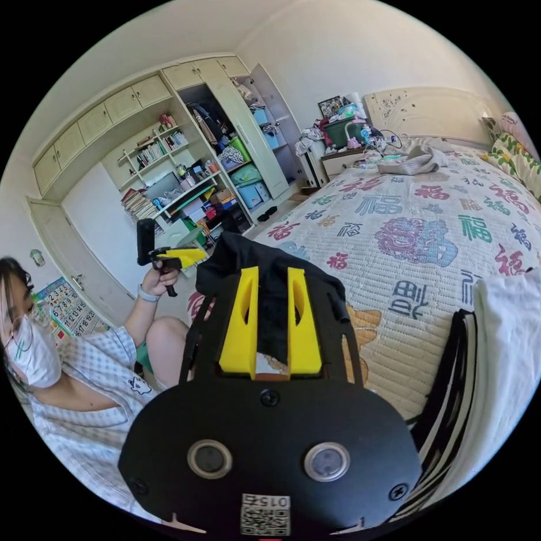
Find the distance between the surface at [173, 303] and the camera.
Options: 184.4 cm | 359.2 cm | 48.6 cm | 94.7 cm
184.4 cm

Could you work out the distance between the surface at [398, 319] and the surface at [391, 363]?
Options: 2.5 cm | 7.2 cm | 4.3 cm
7.2 cm

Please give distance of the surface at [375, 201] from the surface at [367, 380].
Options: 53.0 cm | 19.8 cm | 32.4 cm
53.0 cm

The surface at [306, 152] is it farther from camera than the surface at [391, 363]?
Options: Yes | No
Yes

